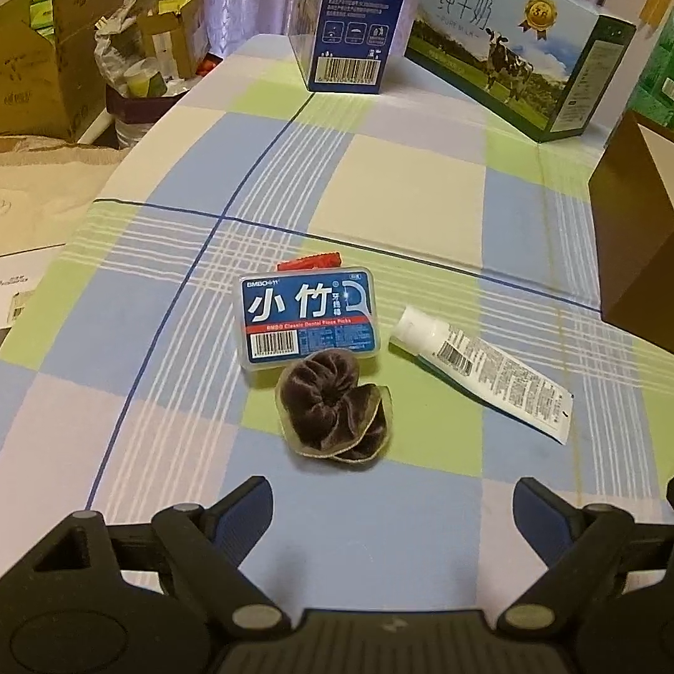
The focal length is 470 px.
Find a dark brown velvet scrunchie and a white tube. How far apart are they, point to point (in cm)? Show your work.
Dark brown velvet scrunchie: pixel (338, 419), depth ~ 24.4 cm
White tube: pixel (480, 368), depth ~ 30.7 cm
Offset across the image ~ 9.1 cm
Depth offset = 30.7 - 24.4 = 6.3 cm
Total distance = sqrt(offset across the image**2 + depth offset**2) = sqrt(9.1**2 + 6.3**2) = 11.1 cm
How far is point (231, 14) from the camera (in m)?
1.152
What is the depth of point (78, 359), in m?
0.255
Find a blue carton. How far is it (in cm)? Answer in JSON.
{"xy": [342, 24], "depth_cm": 41.6}
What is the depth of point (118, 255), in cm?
30.6
